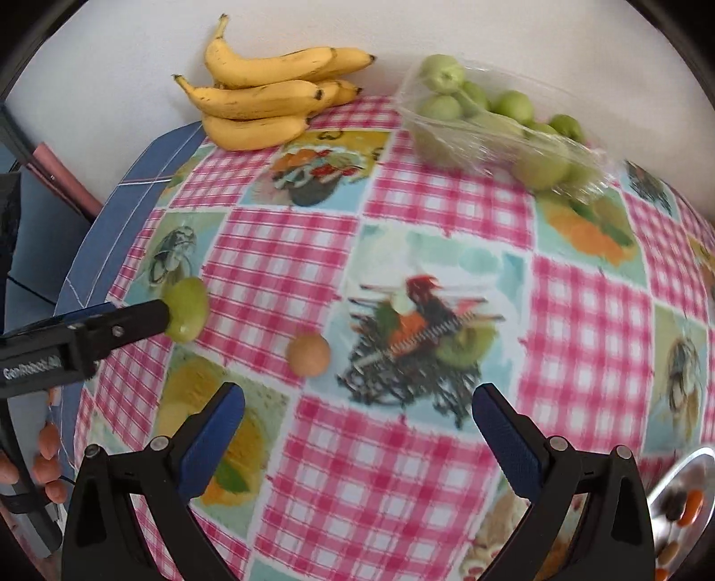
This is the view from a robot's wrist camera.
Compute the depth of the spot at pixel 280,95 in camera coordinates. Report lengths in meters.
Depth: 0.191 m.

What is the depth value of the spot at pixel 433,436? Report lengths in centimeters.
13.1 cm.

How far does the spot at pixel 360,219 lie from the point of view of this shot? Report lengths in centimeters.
Approximately 18.6 cm.

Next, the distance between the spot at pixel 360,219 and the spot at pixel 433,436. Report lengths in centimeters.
14.7 cm

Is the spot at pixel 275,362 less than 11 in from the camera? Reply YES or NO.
YES

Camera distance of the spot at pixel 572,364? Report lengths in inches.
Roughly 4.9 in from the viewpoint.

